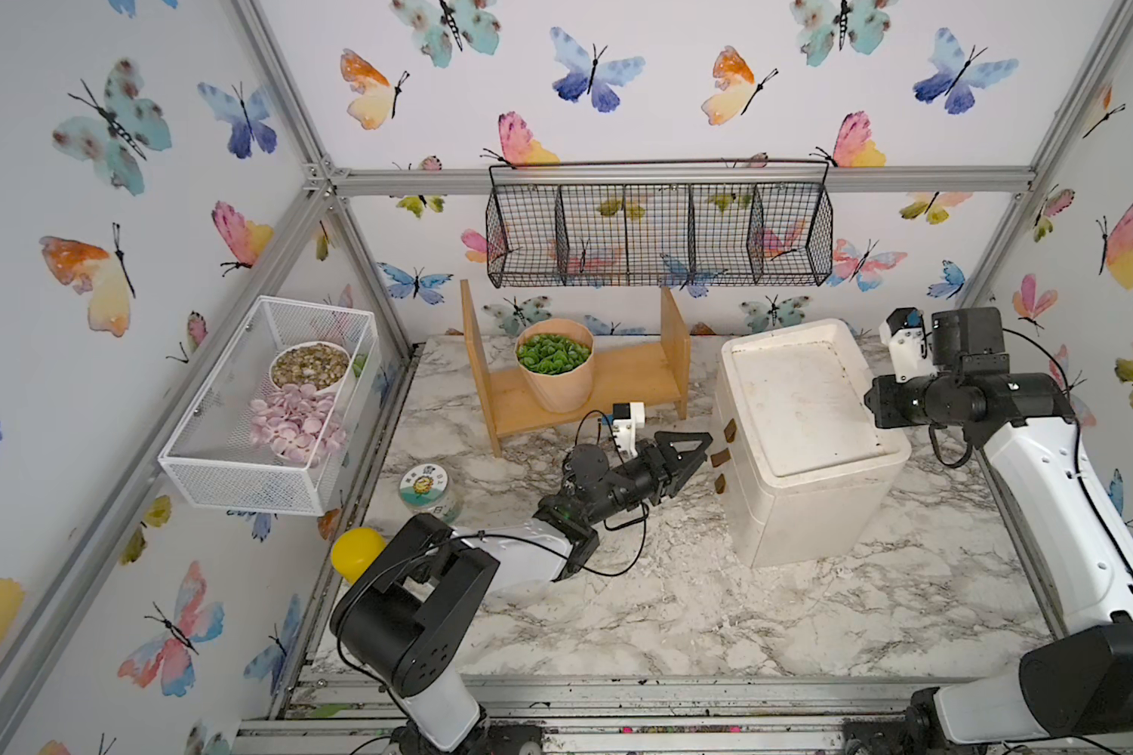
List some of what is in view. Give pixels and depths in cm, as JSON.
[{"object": "white plastic drawer unit", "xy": [811, 479], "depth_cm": 73.1}, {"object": "round green tin", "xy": [423, 485], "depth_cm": 92.1}, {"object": "peach pot with greens", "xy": [555, 356], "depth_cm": 93.8}]
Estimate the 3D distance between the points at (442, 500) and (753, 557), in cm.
50.8
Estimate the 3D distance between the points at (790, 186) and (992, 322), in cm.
46.8
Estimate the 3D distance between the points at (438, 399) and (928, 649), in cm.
96.6
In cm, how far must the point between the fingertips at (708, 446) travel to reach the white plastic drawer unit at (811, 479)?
14.9
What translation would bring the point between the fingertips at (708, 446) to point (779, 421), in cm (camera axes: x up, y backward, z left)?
3.5, -0.1, -10.1
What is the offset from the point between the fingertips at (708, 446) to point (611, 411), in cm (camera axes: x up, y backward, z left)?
4.9, -0.5, 13.8
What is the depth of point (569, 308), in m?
1.215
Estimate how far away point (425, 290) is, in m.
1.161
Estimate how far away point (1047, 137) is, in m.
0.908
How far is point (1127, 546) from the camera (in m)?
0.442
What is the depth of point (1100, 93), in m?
0.834
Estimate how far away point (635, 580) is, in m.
0.911
